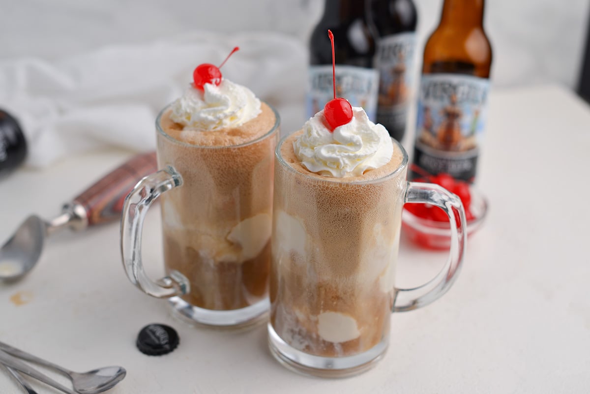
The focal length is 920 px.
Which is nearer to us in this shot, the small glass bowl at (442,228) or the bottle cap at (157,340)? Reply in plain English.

The bottle cap, it seems.

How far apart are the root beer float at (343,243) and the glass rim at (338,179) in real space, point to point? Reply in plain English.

roughly 4.2 centimetres

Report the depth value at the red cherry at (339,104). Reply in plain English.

Roughly 56.0 centimetres from the viewpoint.

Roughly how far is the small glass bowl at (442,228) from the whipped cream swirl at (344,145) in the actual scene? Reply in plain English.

Estimated: 21.5 centimetres.

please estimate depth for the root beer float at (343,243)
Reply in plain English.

Close to 56.3 centimetres.

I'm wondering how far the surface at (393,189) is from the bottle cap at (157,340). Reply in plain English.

It comes to 20.0 centimetres.

